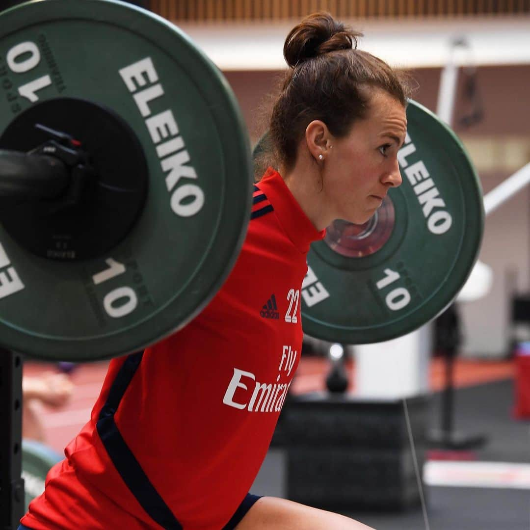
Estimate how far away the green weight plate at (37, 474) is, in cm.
485.9
